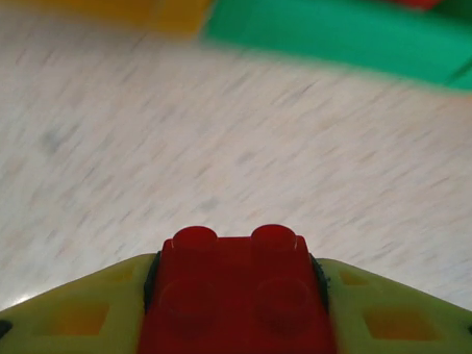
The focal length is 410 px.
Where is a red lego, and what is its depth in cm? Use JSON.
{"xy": [238, 313], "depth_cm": 6.7}
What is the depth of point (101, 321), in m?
0.069
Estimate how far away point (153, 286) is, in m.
0.075
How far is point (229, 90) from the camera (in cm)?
17.8
